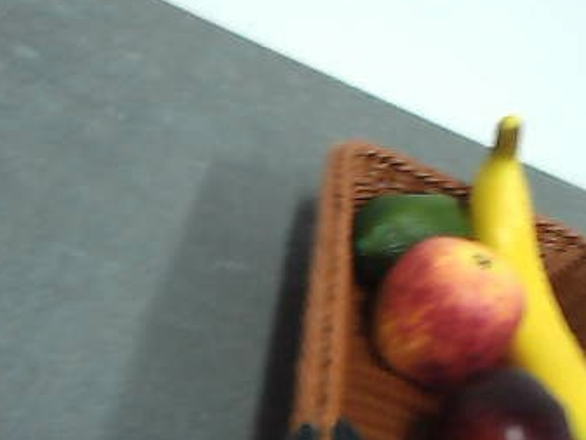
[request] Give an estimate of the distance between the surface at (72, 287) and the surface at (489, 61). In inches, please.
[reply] 19.6 inches
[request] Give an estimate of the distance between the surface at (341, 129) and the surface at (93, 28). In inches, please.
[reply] 8.2 inches
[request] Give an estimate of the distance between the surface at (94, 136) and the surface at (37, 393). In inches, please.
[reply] 8.4 inches
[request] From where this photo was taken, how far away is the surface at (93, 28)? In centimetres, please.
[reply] 61.8 centimetres
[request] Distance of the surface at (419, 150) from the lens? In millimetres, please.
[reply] 694 millimetres
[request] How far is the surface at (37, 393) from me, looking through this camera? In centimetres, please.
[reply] 31.0 centimetres
